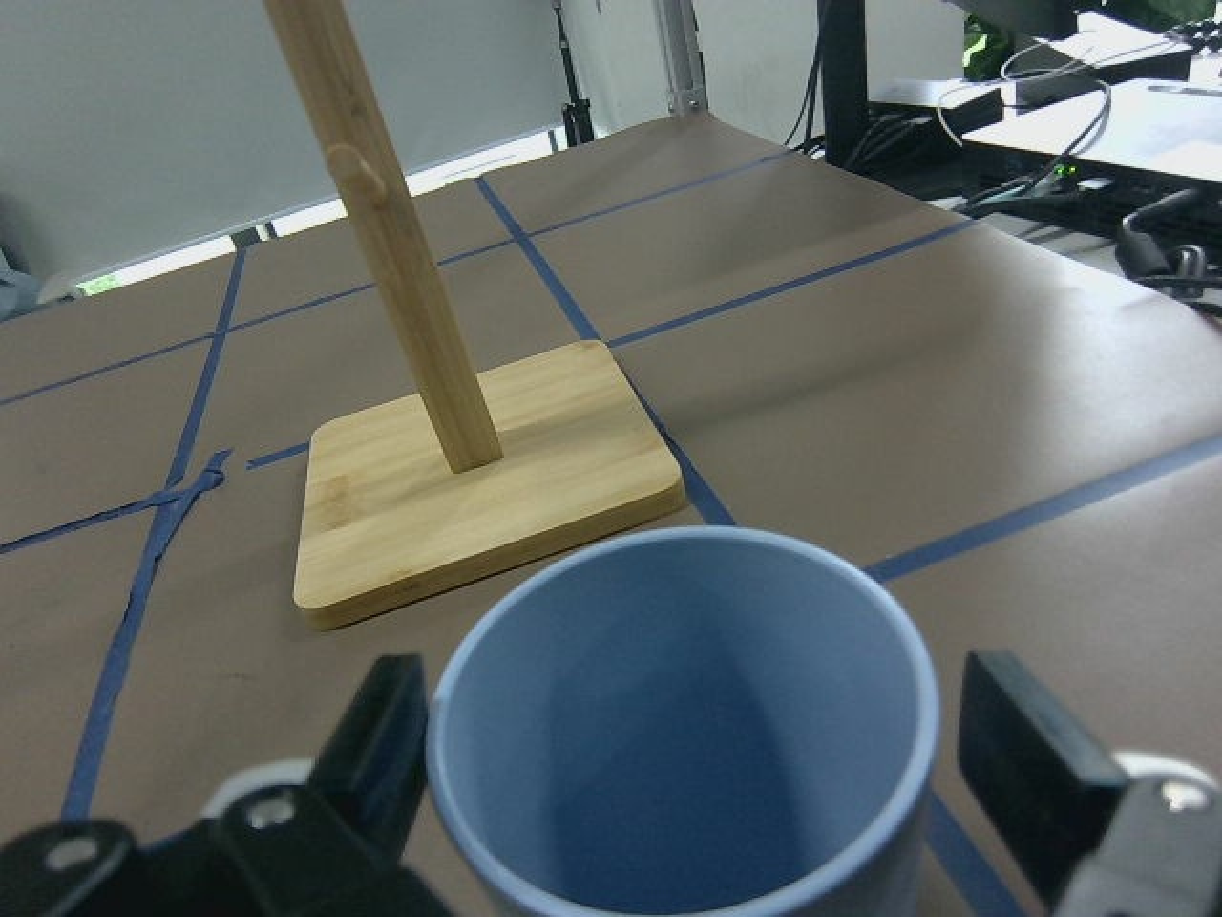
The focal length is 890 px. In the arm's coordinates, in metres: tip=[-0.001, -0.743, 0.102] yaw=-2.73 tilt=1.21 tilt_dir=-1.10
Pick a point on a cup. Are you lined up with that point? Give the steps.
Cup: pixel (684, 725)
Spot straight below the gripper: (729, 847)
Gap right in the image: about -0.004 m
Gap up in the image: about 0.011 m
Image right, in the arm's axes = (cos(yaw), sin(yaw)) = (cos(-2.73), sin(-2.73)) = (-0.916, -0.400)
Image up, in the arm's axes = (-sin(yaw), cos(yaw)) = (0.400, -0.916)
Move = gap right * image right + gap up * image up = -0.004 * (-0.916, -0.400) + 0.011 * (0.400, -0.916) = (0.008, -0.008) m
Target = tip + move = (-0.001, -0.743) + (0.008, -0.008) = (0.007, -0.751) m
Length of the move = sqrt(0.008^2 + (-0.008)^2) = 0.011 m
Lined up (within 0.02 m)? 0.011 < 0.02, so yes
